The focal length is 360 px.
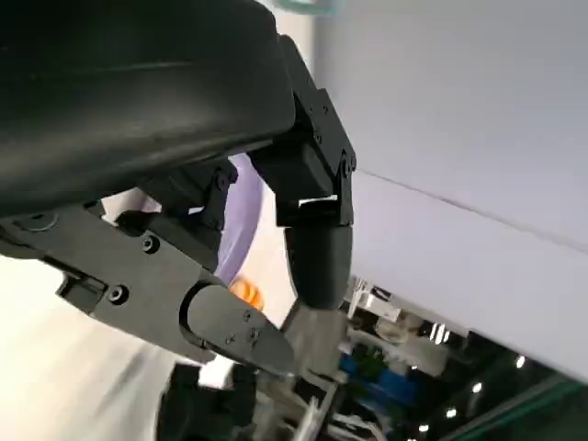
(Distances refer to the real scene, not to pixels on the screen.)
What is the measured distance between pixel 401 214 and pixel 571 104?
1.068 feet

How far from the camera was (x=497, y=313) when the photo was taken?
2.557 ft

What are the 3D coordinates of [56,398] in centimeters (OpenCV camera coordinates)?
(-18.2, 13.3, 26.8)

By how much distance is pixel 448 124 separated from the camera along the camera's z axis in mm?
517

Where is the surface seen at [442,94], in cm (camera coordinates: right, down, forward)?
(19.5, -17.5, 49.1)

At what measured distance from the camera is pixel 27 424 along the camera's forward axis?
25.1 centimetres

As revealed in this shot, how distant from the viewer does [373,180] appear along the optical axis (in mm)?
666

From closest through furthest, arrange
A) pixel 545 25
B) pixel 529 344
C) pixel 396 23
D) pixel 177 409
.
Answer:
1. pixel 177 409
2. pixel 545 25
3. pixel 396 23
4. pixel 529 344

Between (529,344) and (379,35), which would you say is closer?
(379,35)

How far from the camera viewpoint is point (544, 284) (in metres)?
0.65

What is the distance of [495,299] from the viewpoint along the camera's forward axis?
0.75m

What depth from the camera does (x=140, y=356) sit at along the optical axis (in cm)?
35.1

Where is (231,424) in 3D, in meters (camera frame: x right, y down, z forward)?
(-0.066, 0.199, 0.350)

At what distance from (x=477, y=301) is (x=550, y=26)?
565 mm

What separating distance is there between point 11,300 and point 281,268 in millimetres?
514

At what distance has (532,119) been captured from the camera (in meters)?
0.46

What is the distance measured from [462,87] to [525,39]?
86 millimetres

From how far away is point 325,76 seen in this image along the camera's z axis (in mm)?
555

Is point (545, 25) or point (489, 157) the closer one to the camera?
point (545, 25)

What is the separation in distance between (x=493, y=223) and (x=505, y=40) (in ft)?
0.99

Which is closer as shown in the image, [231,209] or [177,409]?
[177,409]

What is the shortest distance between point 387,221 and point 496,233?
0.20 meters

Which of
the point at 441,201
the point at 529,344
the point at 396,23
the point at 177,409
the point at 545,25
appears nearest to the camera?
the point at 177,409
